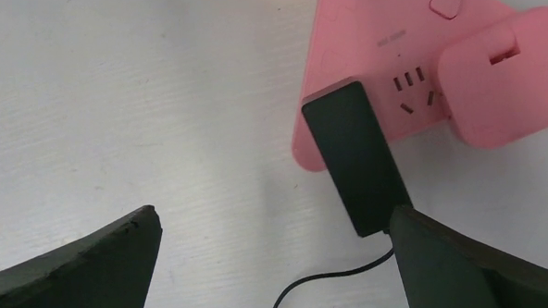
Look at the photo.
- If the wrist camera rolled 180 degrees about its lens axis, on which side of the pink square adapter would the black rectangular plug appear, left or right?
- Right
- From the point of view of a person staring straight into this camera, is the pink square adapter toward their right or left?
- Left
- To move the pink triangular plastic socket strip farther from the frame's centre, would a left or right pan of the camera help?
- Left
